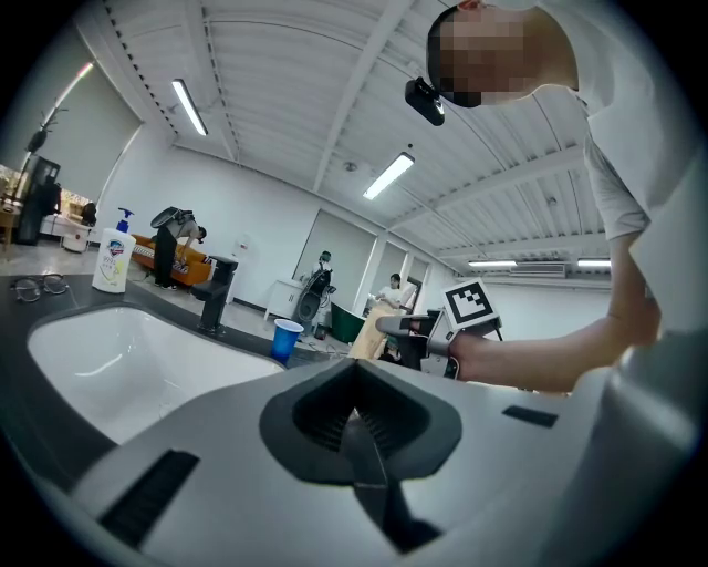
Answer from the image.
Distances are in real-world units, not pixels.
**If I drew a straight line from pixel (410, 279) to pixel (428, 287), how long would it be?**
0.632 metres

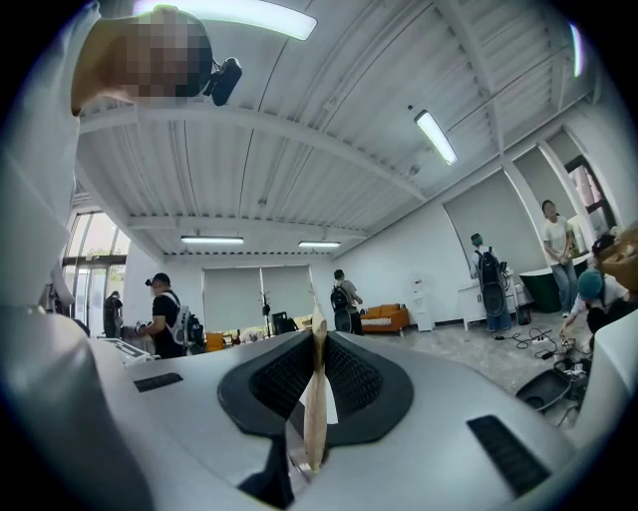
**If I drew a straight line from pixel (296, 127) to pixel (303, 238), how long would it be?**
2.960 metres

